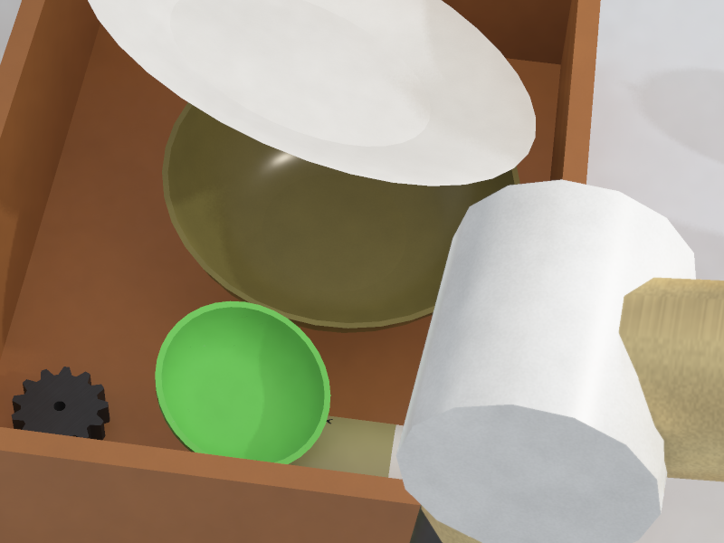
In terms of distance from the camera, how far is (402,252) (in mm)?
1061

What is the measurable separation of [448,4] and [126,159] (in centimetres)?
20.8

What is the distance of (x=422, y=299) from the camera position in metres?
1.028

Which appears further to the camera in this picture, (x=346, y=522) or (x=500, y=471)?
(x=346, y=522)

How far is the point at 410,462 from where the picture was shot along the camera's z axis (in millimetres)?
556

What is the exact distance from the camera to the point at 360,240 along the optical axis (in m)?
1.063

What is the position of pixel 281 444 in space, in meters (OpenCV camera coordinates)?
(-0.038, 0.082, 0.938)

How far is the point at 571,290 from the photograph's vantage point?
0.547 m

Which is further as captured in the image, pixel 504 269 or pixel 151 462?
pixel 151 462

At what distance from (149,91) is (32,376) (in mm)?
209

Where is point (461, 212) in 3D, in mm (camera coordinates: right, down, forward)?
(53, -32, 1062)

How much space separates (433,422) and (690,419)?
0.069m

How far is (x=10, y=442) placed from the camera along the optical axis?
0.871 m

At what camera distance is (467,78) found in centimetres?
106.0

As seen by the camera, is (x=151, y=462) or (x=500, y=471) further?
(x=151, y=462)

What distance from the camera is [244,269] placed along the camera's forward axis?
1038mm

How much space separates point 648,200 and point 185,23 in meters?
0.293
